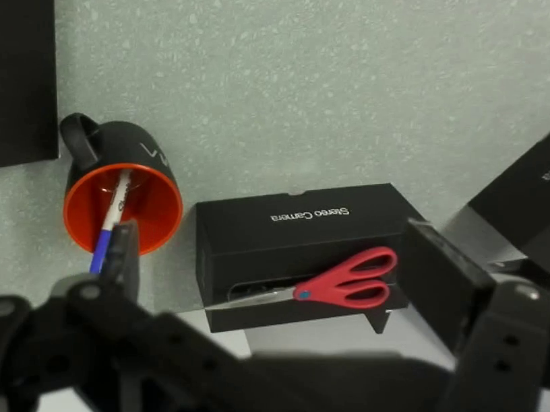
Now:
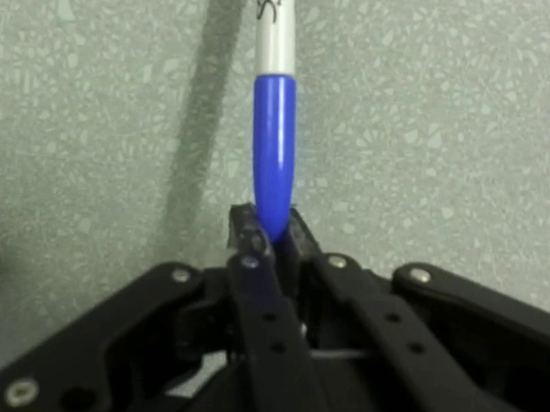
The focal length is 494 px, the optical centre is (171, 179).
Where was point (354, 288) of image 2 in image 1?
on the gripper
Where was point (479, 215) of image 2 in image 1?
[389, 76]
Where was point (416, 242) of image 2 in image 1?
[363, 94]
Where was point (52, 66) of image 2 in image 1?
[187, 46]
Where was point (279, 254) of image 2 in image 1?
on the gripper
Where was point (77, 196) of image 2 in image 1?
[202, 107]
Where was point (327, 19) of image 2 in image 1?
[314, 1]
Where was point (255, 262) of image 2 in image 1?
on the gripper
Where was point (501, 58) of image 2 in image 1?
[391, 4]
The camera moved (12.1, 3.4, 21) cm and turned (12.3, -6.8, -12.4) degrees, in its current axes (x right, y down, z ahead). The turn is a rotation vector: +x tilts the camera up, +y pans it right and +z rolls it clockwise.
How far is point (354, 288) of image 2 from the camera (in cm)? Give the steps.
In image 1: it moves with the camera, so can't triangulate
Depth: about 11.5 cm
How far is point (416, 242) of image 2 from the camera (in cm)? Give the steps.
In image 1: (363, 94)
Lens distortion: small
Corrected for the turn = (363, 94) rotated by (-12.3, 6.8, 12.4) degrees = (436, 250)
Parallax in x = 436 - 416 = 20 px
Pixels from centre = 436 - 171 = 265 px
Depth = (focal length * move right - pixels from centre * move ahead) / parallax = (494 * 12.1 - 265 * 21) / 20 = (5977.4 - 5565) / 20 = 412.4 / 20 = 20.6 cm
